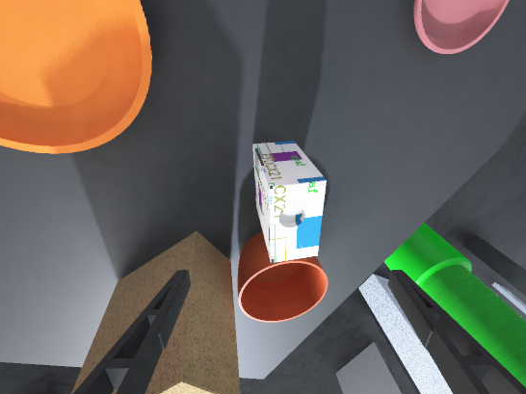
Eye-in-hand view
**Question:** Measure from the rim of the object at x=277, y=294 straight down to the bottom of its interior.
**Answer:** 4 cm

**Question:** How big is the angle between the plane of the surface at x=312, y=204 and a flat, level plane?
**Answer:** 0 degrees

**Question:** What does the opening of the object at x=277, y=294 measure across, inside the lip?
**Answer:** 8 cm

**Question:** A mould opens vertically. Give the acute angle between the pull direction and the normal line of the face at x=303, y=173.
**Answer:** 90 degrees

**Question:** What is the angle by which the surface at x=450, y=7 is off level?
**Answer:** 0 degrees

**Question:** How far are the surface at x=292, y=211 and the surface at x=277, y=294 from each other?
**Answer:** 15 cm

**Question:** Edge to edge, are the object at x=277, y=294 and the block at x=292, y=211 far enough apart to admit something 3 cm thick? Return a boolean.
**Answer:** false

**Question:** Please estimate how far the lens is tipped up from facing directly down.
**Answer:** 32 degrees

